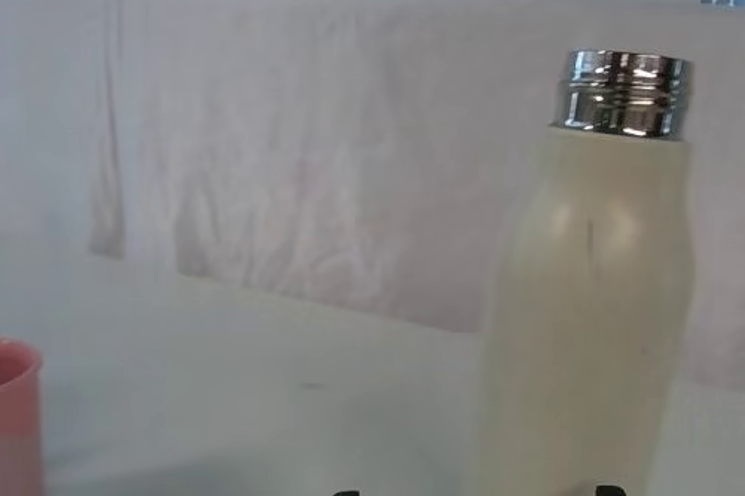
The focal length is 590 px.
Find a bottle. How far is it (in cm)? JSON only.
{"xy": [591, 293], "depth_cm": 16.8}
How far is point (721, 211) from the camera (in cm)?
51.8
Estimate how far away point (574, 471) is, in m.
0.184
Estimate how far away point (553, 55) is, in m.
0.523
